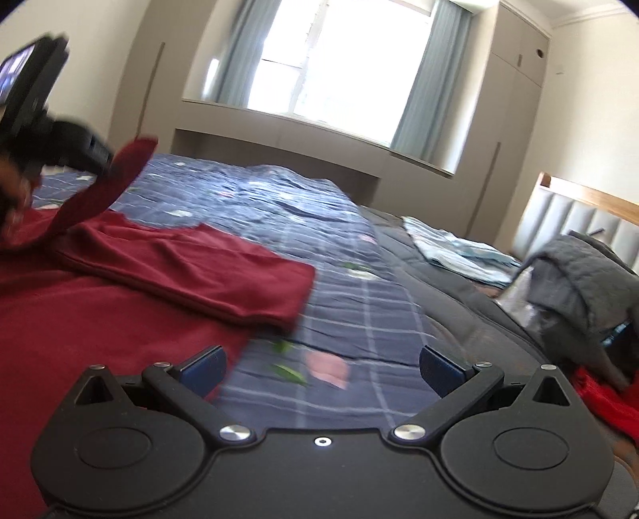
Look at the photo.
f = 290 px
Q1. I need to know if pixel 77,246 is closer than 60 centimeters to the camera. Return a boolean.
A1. true

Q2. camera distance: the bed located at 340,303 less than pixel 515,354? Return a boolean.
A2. true

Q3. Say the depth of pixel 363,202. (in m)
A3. 1.915 meters

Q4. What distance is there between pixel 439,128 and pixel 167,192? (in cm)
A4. 216.4 centimeters

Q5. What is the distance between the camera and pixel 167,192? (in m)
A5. 0.643 meters

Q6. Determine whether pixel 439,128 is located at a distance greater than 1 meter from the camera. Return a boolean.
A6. true

